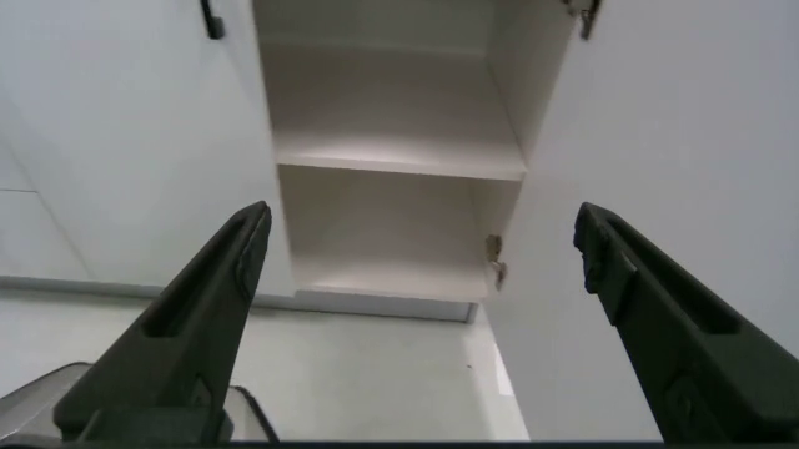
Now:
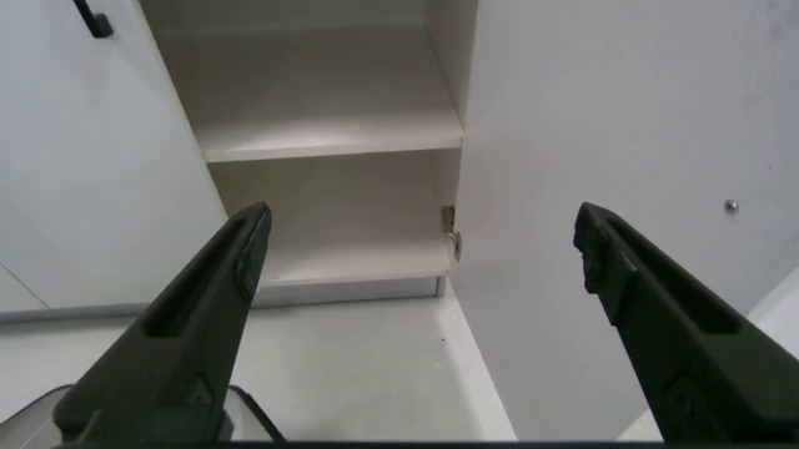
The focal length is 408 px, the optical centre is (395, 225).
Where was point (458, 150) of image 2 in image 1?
[519, 183]
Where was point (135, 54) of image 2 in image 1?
[239, 56]
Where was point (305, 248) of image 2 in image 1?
[345, 258]
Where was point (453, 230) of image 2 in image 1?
[498, 259]
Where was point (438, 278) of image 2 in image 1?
[471, 305]
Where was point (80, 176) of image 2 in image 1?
[158, 161]
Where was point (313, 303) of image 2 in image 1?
[344, 313]
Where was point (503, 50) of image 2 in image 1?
[587, 97]
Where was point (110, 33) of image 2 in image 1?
[222, 35]
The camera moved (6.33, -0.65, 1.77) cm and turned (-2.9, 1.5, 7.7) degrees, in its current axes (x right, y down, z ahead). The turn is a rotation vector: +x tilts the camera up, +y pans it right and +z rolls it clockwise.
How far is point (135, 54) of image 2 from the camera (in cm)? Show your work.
In image 1: (239, 56)
Lens distortion: small
Without the rotation = (239, 56) rotated by (2.9, -1.5, -7.7) degrees = (200, 53)
Parallax in x = 200 - 135 = 65 px
Pixels from centre = 200 - 395 = -195 px
Depth = (focal length × move right - pixels from centre × move ahead) / parallax = (408 × 6.33 - (-195) × 1.77) / 65 = (2582.64 - (-345.15)) / 65 = 2927.79 / 65 = 45.0 cm
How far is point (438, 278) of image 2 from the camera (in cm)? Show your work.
In image 1: (471, 305)
Lens distortion: small
Without the rotation = (471, 305) rotated by (2.9, -1.5, -7.7) degrees = (468, 273)
Parallax in x = 468 - 438 = 30 px
Pixels from centre = 468 - 395 = 73 px
Depth = (focal length × move right - pixels from centre × move ahead) / parallax = (408 × 6.33 - 73 × 1.77) / 30 = (2582.64 - 129.21) / 30 = 2453.43 / 30 = 81.8 cm
